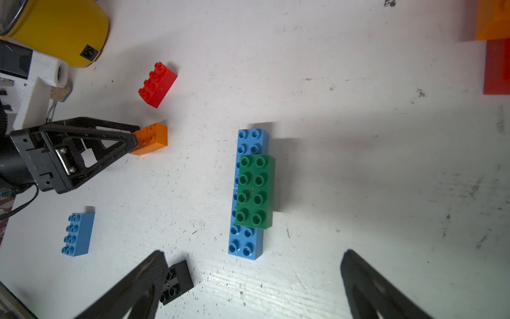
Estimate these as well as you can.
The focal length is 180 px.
Which is closer to the fingertips of the gripper in this image, the blue brick @ <77, 240> or the orange brick @ <153, 135>?
=> orange brick
Given a maximum fingertip travel of 5cm, is the green brick @ <255, 188> within reach of the gripper? Write 1 for yes and 0 for no.
=> 0
